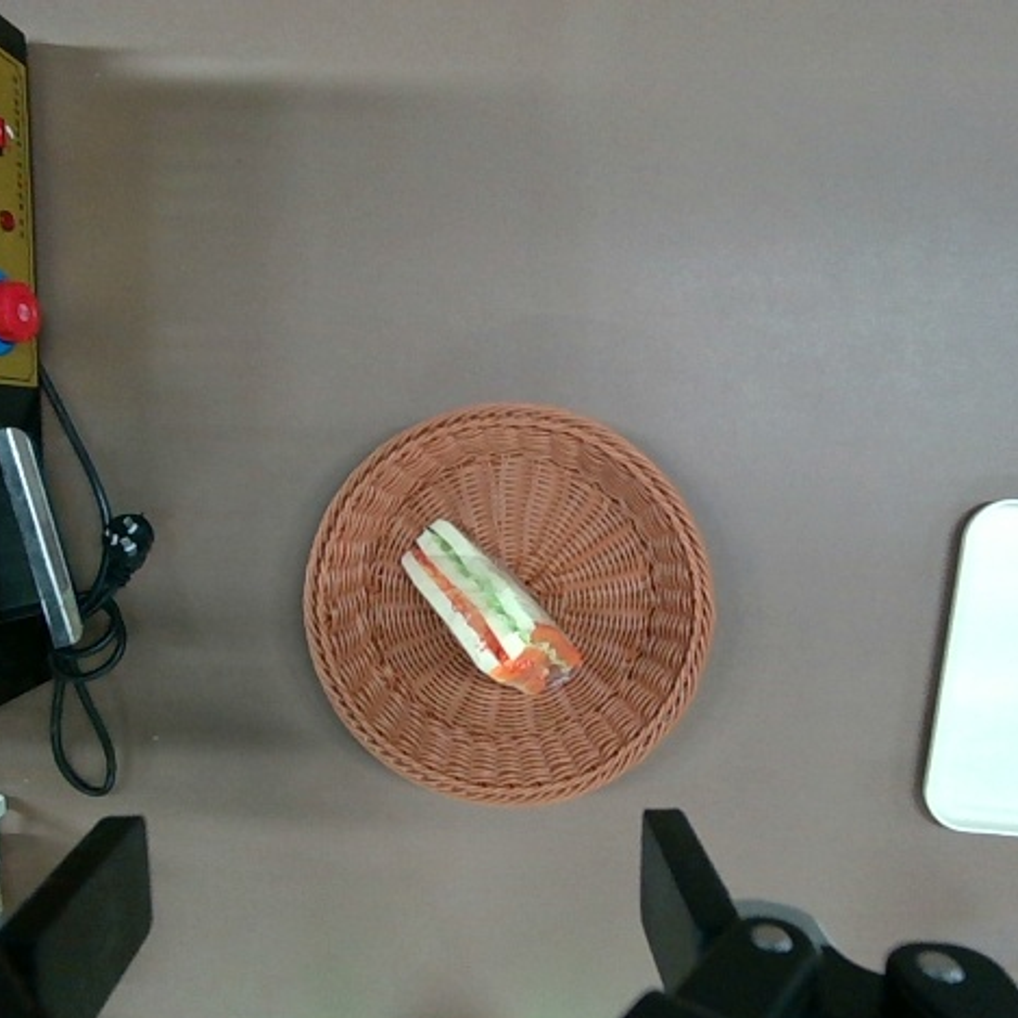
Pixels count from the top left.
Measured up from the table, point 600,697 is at 2cm.
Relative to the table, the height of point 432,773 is 5cm.
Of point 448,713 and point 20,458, point 20,458 is higher.
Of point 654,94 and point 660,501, point 660,501 is higher.
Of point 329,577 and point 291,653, point 329,577 is higher.
